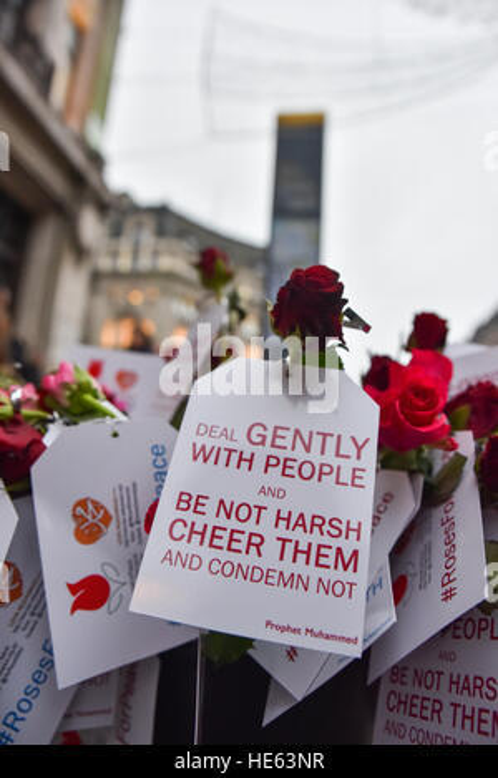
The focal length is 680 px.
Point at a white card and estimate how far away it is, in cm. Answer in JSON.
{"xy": [268, 515], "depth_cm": 32.5}
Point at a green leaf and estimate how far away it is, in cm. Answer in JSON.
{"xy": [444, 481], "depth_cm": 38.1}
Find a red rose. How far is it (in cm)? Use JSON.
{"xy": [414, 402], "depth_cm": 36.4}
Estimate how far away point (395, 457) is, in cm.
38.2
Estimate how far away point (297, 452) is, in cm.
33.5
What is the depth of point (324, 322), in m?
0.335
